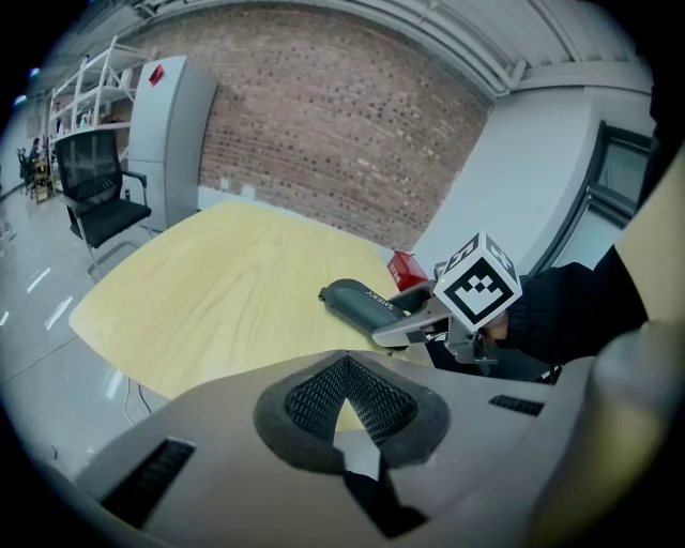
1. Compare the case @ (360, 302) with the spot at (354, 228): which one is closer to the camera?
The case @ (360, 302) is nearer.
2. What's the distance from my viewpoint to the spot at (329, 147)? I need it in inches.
That's 49.7 inches.
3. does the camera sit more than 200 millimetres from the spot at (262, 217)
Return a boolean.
True
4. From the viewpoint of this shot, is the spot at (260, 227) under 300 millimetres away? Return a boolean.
False
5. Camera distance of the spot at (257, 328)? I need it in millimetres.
Its depth is about 198 millimetres.
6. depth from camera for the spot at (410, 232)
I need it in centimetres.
Looks like 182.9 centimetres.
